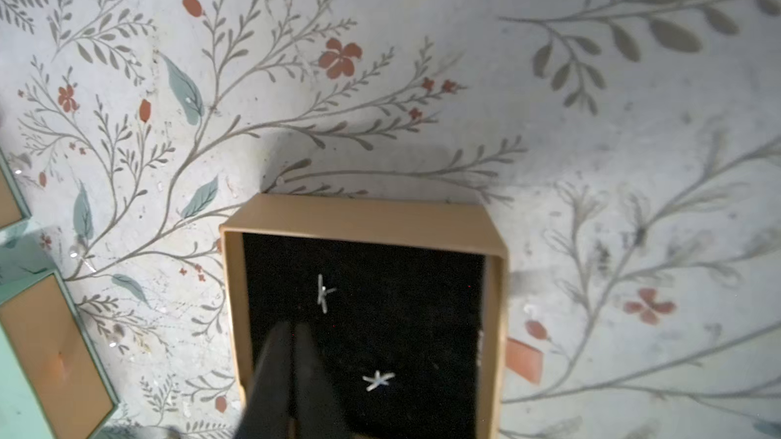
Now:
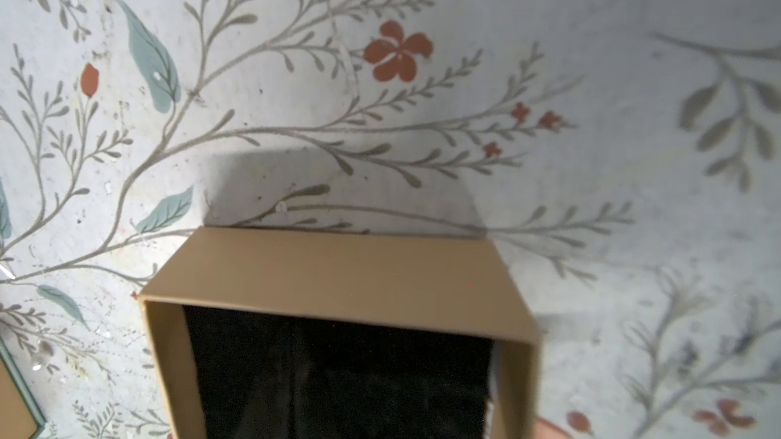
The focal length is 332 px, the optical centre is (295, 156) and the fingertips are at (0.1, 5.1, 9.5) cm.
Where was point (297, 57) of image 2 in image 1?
[277, 72]
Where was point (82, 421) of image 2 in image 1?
[148, 396]
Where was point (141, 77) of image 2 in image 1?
[178, 102]
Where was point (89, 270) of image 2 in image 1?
[149, 255]
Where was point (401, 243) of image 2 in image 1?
[365, 192]
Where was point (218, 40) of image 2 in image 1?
[225, 69]
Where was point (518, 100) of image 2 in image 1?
[424, 75]
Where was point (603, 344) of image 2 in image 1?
[534, 255]
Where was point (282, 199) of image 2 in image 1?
[280, 174]
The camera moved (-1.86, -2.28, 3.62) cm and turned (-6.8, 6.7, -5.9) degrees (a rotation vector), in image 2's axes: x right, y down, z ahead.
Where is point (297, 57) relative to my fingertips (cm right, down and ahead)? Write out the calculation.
Same point in image 1: (277, 72)
Lens distortion: small
Corrected for the turn = (277, 72) rotated by (6.8, -6.7, 5.9) degrees = (248, 24)
Disparity in x = 248 - 297 = -49 px
Pixels from centre = 248 - 295 = -47 px
Depth = (focal length · move right - pixels from centre · move ahead) / disparity = (332 · (-1.86) - (-47) · 3.62) / (-49) = (-617.52 - (-170.14)) / (-49) = -447.38 / (-49) = 9.1 cm
Right of the camera ≈ 0.1 cm
Down from the camera ≈ -2.5 cm
From the fingertips = (right, down, depth) - fingertips = (0.1, -2.5, 9.1) - (0.1, 5.1, 9.5) = (0.0, -7.6, -0.4) cm
Is that point where the fingertips would close? no
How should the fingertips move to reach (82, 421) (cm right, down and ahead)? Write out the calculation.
Same point in image 1: (148, 396)
Lens distortion: small
Corrected for the turn = (148, 396) rotated by (6.8, -6.7, 5.9) degrees = (90, 336)
Disparity in y = 336 - 421 = -85 px
Pixels from centre = 336 - 156 = 180 px
Depth = (focal length · move down - pixels from centre · move ahead) / disparity = (332 · (-2.28) - 180 · 3.62) / (-85) = (-756.96 - 651.6) / (-85) = -1408.56 / (-85) = 16.6 cm
Right of the camera ≈ -10.6 cm
Down from the camera ≈ 12.4 cm
From the fingertips = (right, down, depth) - fingertips = (-10.6, 12.4, 16.6) - (0.1, 5.1, 9.5) = (-10.7, 7.3, 7.1) cm
Is that point where the fingertips would close? no
